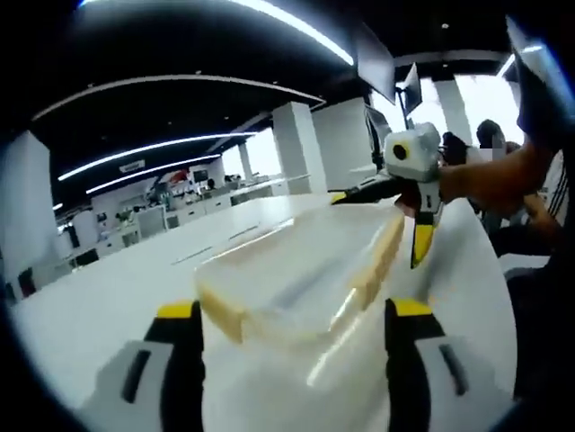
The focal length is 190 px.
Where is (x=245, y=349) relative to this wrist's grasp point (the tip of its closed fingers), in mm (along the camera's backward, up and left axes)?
(-14, -73, 39)

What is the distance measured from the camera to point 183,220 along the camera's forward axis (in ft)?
6.917

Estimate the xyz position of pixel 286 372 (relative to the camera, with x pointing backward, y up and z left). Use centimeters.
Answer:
(-11.0, -12.2, 0.4)

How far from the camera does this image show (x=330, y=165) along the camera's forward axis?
202.44 inches

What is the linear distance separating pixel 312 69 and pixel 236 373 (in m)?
4.149

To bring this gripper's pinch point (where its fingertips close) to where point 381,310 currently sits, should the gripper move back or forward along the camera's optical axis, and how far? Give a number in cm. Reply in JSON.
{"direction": "forward", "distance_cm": 2.7}

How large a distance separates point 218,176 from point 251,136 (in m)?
1.681

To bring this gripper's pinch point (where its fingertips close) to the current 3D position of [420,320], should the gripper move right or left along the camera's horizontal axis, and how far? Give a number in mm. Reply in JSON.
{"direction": "right", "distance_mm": 66}

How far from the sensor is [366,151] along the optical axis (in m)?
4.390

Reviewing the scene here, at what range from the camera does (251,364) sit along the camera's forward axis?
0.398 feet

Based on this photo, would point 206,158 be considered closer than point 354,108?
No

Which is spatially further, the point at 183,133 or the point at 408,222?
the point at 183,133

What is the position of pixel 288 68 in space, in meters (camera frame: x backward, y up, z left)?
(-2.753, 2.722, 0.036)

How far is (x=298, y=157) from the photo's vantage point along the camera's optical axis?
437.8cm

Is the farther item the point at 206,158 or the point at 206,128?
the point at 206,158

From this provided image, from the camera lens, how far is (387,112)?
3.681 m

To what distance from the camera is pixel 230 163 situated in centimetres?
587.2

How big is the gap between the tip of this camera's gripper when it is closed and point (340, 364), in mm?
77

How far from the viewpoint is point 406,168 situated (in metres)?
0.217

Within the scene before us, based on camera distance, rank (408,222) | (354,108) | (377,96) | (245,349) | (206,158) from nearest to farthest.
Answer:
(245,349), (408,222), (377,96), (354,108), (206,158)

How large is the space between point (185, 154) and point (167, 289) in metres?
6.314

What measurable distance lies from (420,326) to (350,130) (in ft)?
17.076

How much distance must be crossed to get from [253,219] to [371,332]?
59.5cm

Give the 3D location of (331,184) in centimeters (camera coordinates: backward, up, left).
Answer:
(-527.4, 89.1, -114.9)

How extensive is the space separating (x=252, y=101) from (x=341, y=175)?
3.048m

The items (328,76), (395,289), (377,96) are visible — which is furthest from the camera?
(377,96)

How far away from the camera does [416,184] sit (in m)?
0.218
